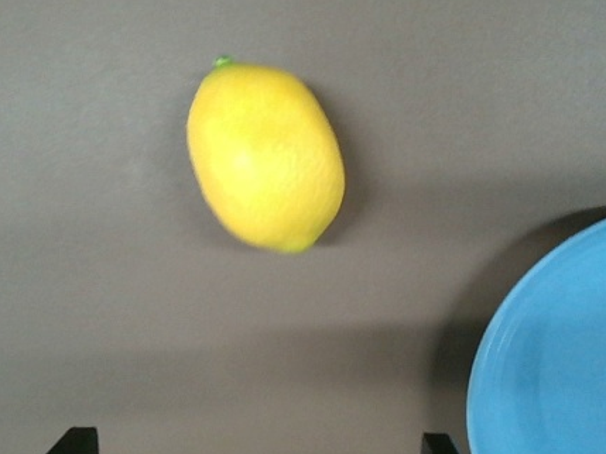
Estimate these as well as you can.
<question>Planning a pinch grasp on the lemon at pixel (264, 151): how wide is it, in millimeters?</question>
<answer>67</answer>
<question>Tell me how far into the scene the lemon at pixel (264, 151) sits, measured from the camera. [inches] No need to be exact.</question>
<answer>9</answer>
